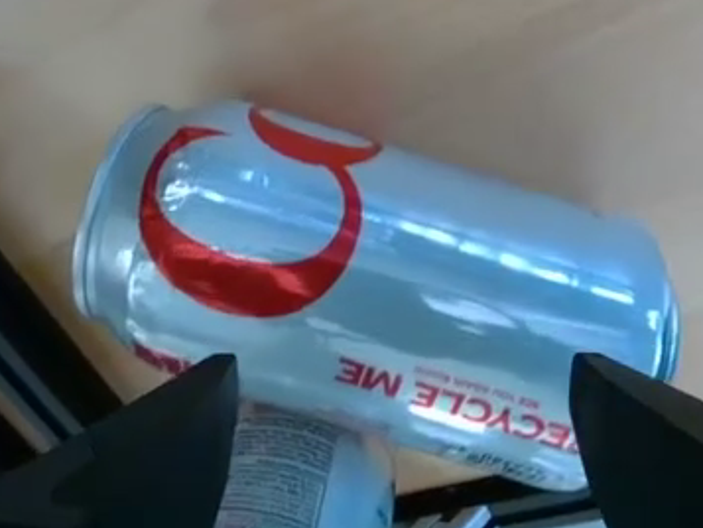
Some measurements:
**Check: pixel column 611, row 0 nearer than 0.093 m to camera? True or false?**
False

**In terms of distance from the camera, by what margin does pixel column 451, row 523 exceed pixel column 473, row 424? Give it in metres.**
0.120 m

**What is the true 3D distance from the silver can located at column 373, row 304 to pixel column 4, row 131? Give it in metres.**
0.139 m

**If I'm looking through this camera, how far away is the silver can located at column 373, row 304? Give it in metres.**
0.132 m

